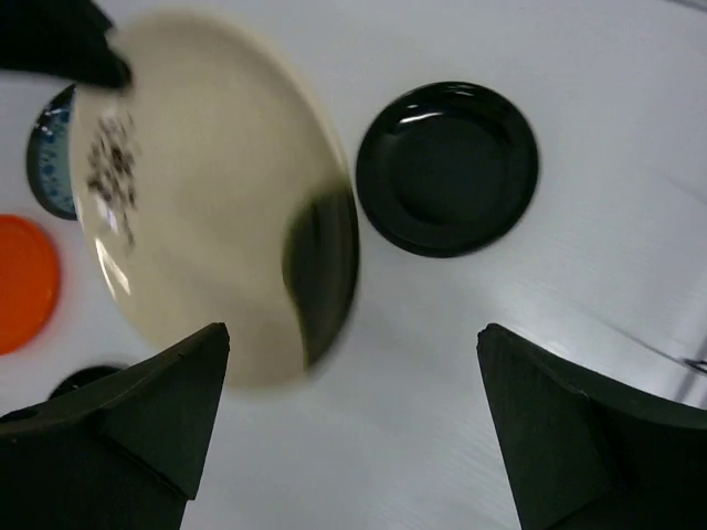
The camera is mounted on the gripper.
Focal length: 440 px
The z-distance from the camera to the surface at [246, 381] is 18.7 cm.
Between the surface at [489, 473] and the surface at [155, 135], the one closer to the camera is the surface at [155, 135].
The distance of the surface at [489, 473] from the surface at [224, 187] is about 29.5 cm.
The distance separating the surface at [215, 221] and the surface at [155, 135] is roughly 4.4 cm.
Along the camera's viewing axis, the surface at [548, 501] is 9.7 cm out.
